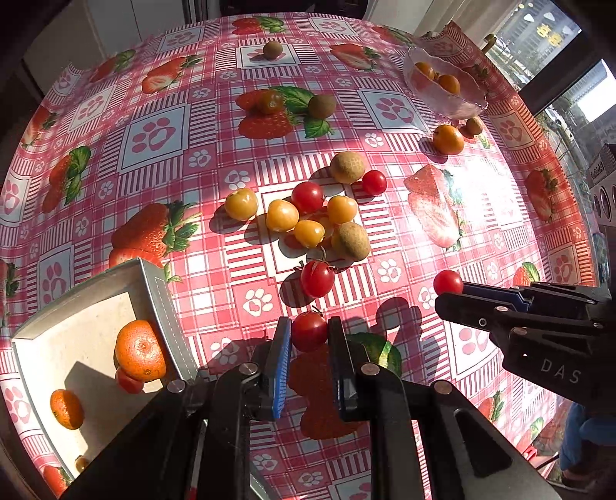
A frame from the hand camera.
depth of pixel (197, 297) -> 14.8 centimeters from the camera.
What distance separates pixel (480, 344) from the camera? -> It's about 17.2 centimeters away.
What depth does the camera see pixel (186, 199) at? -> I'd estimate 16.1 centimeters.
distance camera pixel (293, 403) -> Looks like 14.3 centimeters.
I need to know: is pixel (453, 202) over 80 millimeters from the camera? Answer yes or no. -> yes
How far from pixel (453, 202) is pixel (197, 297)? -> Just about 24.0 centimeters.
